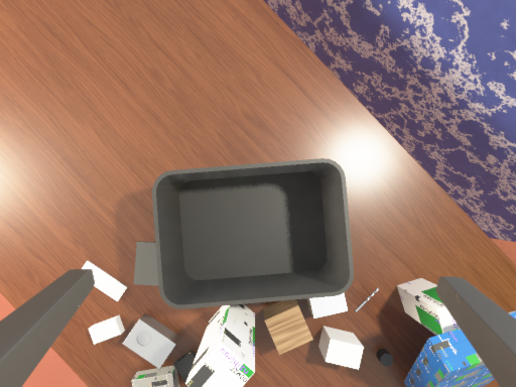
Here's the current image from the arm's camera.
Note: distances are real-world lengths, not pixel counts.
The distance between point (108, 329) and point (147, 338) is 0.069 meters.
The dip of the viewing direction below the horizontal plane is 88 deg.
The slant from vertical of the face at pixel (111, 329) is 89 deg.
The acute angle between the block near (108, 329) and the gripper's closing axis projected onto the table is 21 deg.
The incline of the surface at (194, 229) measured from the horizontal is 0 deg.
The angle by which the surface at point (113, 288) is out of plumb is 90 deg.
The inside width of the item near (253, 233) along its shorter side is 0.171 meters.
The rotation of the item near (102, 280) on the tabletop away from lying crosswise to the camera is 34 deg.
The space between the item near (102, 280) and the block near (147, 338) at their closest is 0.050 meters.
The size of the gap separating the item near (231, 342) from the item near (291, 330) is 0.017 meters.
